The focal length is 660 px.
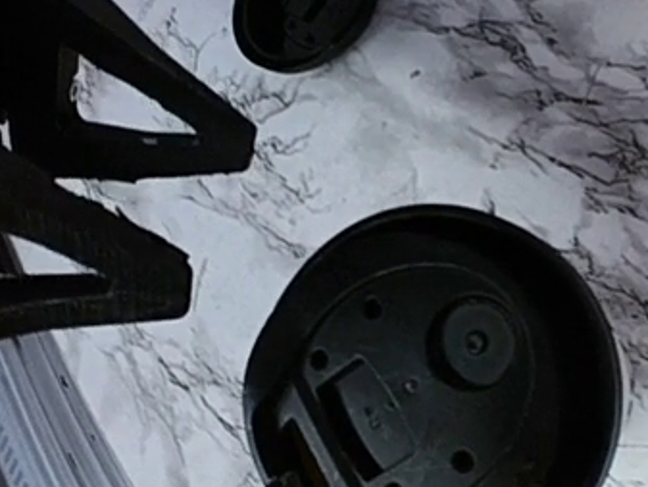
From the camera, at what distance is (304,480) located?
0.144 meters

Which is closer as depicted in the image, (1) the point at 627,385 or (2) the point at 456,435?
(2) the point at 456,435

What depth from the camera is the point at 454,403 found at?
127mm

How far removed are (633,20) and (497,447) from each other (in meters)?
0.200

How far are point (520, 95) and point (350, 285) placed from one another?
0.519 ft

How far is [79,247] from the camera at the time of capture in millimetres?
119

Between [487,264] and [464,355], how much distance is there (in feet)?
0.062

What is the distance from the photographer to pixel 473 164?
0.898 feet

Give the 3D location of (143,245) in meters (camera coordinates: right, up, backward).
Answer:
(-0.034, -0.001, -0.123)

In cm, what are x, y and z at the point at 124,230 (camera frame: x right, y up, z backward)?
(-3.8, 0.2, -12.2)

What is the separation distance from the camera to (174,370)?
0.357 meters

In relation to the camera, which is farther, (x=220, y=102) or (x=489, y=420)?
(x=220, y=102)

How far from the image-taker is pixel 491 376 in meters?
0.126

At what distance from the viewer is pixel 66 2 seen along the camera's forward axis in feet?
0.487

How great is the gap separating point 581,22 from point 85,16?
201 mm

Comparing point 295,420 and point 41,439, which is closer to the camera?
point 295,420

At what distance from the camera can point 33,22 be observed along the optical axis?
0.154 metres

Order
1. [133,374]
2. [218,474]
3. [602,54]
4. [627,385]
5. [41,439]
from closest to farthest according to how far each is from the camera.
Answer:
[627,385]
[602,54]
[218,474]
[133,374]
[41,439]

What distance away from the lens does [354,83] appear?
31.9cm

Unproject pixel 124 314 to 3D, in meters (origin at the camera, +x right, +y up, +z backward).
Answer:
(-0.041, -0.015, -0.133)

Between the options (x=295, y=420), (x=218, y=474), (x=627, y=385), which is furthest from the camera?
(x=218, y=474)

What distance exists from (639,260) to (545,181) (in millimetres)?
51

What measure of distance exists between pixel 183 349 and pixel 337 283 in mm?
226
